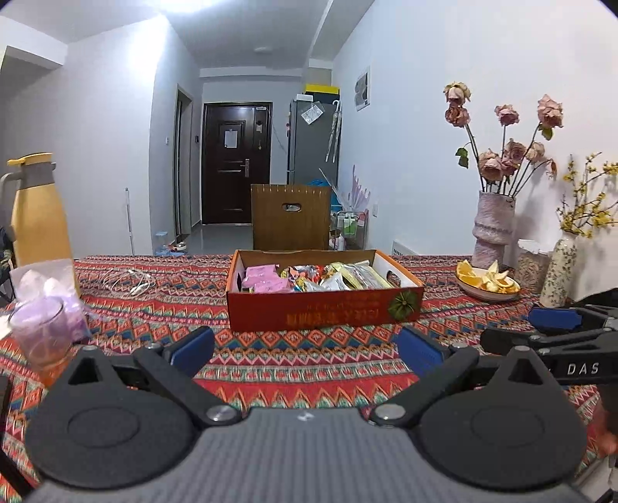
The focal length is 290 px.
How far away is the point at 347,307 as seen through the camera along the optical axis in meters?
0.444

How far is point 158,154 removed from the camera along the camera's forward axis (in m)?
2.634

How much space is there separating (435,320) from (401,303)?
9.3 centimetres

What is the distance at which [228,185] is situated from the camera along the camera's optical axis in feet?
15.157

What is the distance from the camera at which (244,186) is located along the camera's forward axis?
15.368ft

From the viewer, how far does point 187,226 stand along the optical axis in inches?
156.16

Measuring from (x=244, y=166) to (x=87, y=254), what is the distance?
290.7 cm

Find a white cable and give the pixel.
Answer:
(130, 280)

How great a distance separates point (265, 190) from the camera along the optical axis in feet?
4.416

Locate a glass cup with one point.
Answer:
[42, 336]

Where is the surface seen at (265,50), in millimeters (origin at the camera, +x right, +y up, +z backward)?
(-583, 2874, -3227)

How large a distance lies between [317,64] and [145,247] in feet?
10.191

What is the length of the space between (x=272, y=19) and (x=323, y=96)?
44.21 inches

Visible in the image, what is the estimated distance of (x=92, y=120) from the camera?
2.100 m

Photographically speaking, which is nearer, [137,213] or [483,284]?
[483,284]

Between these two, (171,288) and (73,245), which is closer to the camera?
(171,288)

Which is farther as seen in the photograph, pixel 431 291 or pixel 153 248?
pixel 153 248

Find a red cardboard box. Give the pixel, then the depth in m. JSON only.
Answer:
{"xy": [325, 313], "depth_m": 0.441}

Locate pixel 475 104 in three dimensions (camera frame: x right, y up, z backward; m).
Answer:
(0.666, 0.609, -0.884)

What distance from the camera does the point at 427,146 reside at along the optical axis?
1317 mm
